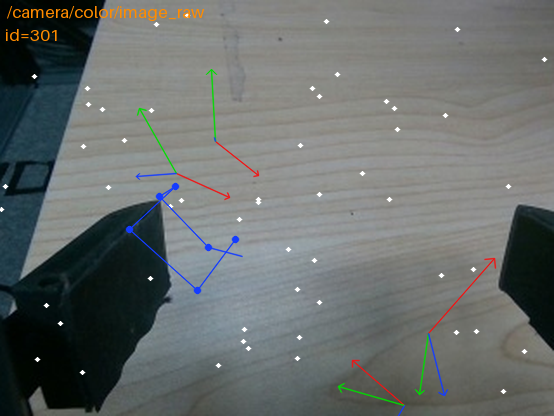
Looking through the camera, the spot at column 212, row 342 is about 11.7cm away.
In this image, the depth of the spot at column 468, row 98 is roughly 19.8cm.
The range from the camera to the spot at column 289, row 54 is 22.1cm.
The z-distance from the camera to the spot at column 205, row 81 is 20.2cm.
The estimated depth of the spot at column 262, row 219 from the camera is 14.6cm.
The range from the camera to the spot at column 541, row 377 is 10.9cm.
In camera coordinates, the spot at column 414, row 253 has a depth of 13.6cm.
